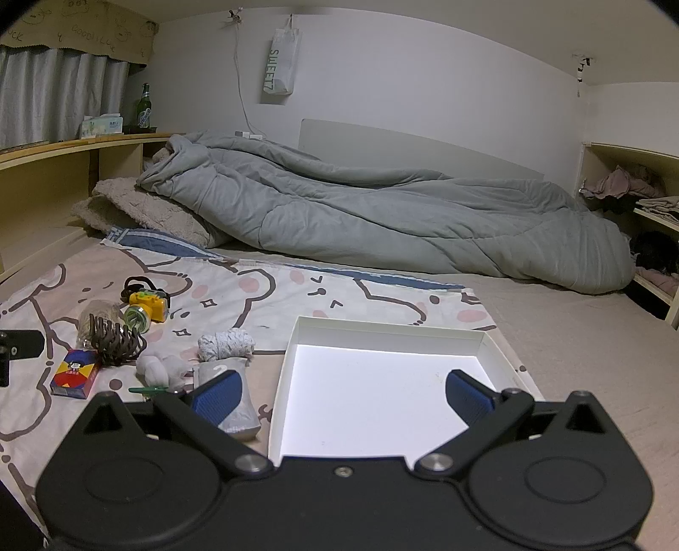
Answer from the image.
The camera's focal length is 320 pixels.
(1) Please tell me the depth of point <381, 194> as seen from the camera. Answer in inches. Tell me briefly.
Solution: Seen from the camera, point <381, 194> lies at a depth of 38.9 in.
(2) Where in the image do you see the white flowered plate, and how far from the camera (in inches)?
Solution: This image doesn't seem to have a white flowered plate in it.
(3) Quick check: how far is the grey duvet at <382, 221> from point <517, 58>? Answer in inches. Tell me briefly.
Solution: The real-world distance between the grey duvet at <382, 221> and point <517, 58> is approximately 45.4 in.
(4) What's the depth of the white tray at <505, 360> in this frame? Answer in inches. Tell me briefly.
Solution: The white tray at <505, 360> sits 16.8 in from the camera.
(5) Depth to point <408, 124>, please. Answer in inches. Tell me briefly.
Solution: The distance between the lens and point <408, 124> is 47.6 in.
